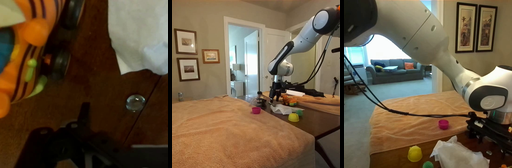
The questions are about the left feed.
Q: I'd like to know the distance between the dark wood table @ (x=99, y=93) and the orange toy vehicle @ (x=1, y=79).
A: 9.3 centimetres
Q: What is the depth value of the dark wood table @ (x=99, y=93)?
A: 17.8 centimetres
Q: How much distance separates the camera from point (x=5, y=92)?
A: 11.7 centimetres
Q: So how much further back is point (x=118, y=54) than the orange toy vehicle @ (x=1, y=79), then?
A: 4.1 centimetres
Q: Point (x=33, y=96) vs point (x=166, y=17), which is nearer the lens?
A: point (x=166, y=17)
Q: How far apart are point (x=120, y=151) and point (x=118, y=54) in real space, point to point?
A: 9.6 centimetres
